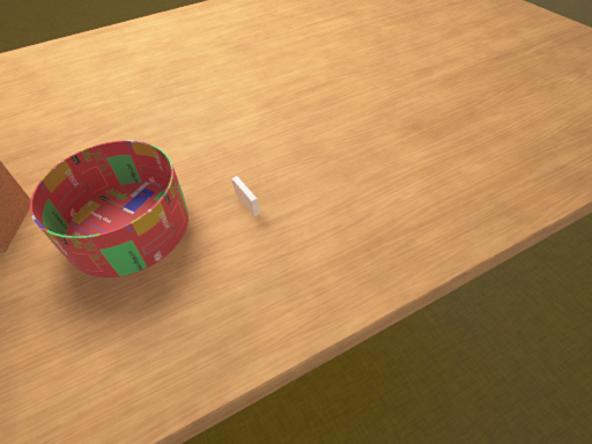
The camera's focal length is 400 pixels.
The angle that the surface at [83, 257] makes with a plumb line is 1 degree.
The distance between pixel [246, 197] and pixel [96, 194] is 21.0 centimeters.
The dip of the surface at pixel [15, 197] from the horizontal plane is 90 degrees.
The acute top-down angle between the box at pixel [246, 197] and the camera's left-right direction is 56 degrees.
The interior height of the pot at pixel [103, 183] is 6.9 centimeters.
